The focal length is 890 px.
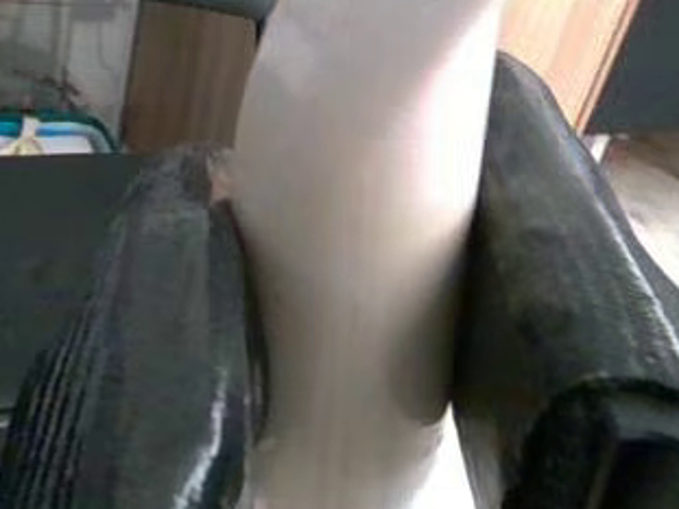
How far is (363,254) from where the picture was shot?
0.07 m

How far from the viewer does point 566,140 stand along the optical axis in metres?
0.09

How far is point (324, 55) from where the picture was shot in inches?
2.51

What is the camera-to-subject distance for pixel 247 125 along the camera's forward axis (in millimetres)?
70

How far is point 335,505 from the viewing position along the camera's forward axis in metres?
0.09

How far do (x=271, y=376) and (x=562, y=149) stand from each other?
0.03 m

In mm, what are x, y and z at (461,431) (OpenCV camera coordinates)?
(10, 15, 80)

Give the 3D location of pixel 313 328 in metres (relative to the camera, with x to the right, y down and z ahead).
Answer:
(-0.002, 0.006, 0.076)

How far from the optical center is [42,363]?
0.06 meters

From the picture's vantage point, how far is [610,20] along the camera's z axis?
1.32m

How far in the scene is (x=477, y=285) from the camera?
0.07 metres

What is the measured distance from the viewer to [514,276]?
0.07 metres

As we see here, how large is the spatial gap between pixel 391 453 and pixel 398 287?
0.02m

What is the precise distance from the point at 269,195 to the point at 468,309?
0.066 ft

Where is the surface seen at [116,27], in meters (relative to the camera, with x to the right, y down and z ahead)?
(-0.319, -0.328, 1.218)
